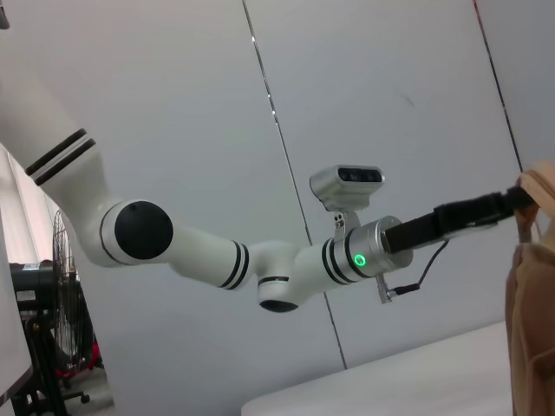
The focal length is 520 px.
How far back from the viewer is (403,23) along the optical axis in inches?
37.58

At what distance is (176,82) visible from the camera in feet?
2.971

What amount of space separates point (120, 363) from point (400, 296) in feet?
1.614

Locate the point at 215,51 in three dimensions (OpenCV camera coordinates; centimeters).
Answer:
(-11.8, -27.4, 91.5)

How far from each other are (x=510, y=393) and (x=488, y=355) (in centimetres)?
14.5

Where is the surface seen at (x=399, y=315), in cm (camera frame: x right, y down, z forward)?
(20.6, 18.8, 93.4)

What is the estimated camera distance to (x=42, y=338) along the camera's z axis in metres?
1.645

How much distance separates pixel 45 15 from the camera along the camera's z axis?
0.882 meters

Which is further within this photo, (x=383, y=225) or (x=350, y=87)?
(x=350, y=87)

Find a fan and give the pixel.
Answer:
[61, 347]

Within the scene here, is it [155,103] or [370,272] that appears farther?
[155,103]

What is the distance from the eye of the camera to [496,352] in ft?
2.619

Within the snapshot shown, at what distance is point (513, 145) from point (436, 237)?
57.9cm

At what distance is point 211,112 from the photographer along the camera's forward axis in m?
0.911

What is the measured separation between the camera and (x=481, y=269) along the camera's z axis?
953mm

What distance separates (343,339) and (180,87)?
0.522m

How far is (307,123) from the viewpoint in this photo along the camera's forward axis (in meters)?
0.931

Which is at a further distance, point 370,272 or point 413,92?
point 413,92
